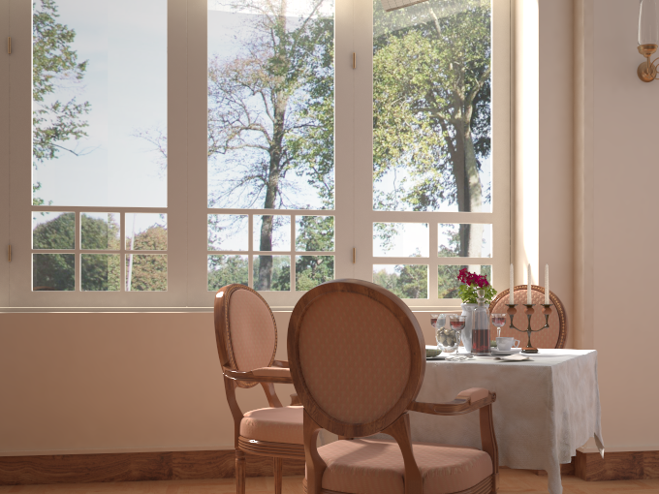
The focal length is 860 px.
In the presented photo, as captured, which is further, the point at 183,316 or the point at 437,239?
the point at 437,239

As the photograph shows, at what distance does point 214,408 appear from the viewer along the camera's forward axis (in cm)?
412

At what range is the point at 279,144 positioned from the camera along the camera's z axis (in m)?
4.39

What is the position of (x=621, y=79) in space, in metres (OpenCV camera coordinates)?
(1.39, -0.80, 4.09)

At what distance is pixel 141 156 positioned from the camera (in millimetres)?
4306

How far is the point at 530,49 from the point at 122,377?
2.56 meters

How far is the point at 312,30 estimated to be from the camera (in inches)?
175

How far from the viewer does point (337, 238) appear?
14.4ft

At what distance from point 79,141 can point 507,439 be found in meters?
2.69

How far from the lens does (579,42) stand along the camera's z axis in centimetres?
416

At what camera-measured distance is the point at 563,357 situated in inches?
110

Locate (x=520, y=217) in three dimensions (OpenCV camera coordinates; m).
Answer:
(0.99, -0.15, 4.41)

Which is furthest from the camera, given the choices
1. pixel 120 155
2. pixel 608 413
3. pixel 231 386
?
pixel 120 155

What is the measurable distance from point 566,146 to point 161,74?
79.8 inches

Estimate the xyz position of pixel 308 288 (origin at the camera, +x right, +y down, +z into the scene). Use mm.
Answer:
(-105, 210, 4369)

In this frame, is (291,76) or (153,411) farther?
(291,76)

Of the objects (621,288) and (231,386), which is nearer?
(231,386)

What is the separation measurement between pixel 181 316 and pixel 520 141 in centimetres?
193

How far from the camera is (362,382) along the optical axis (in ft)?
7.29

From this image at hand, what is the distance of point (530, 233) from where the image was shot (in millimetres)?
4262

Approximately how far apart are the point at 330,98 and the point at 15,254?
173 centimetres

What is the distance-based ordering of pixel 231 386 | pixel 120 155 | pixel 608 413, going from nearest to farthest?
1. pixel 231 386
2. pixel 608 413
3. pixel 120 155

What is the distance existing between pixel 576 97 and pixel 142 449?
2.68m
